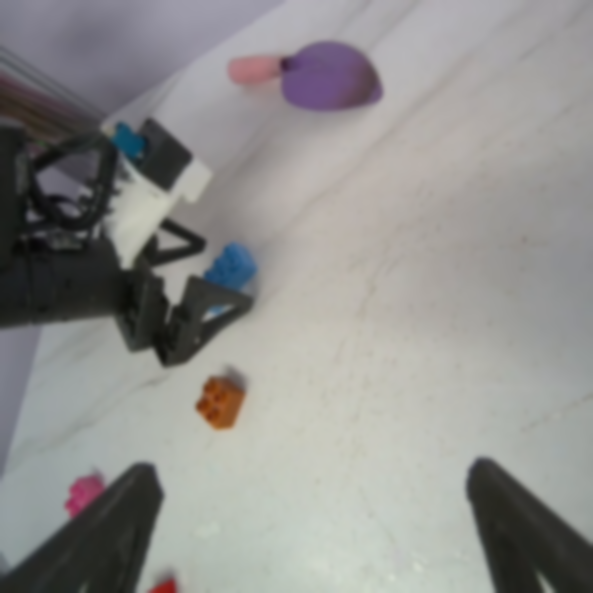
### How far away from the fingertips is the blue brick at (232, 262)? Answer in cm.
24.7

